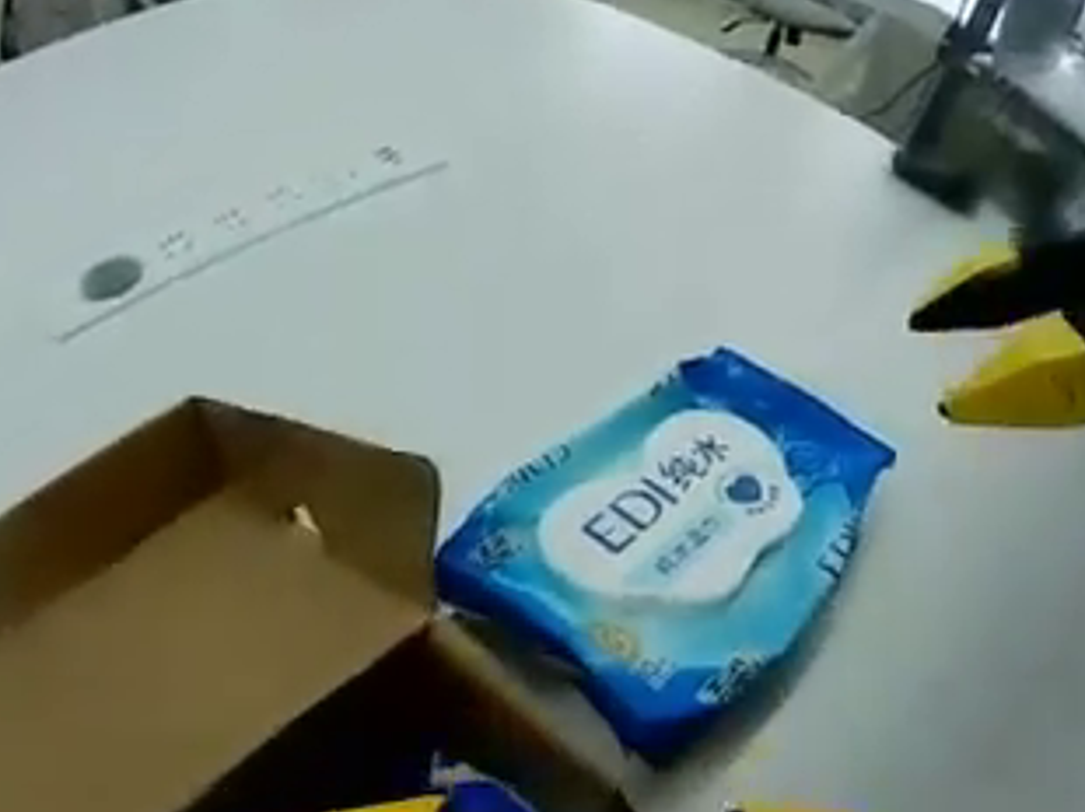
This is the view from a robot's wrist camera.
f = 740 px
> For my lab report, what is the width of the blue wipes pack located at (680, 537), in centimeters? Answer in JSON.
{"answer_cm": 11.4}
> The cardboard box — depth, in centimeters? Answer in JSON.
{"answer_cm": 18.3}
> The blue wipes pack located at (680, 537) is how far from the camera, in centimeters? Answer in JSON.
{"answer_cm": 26.3}
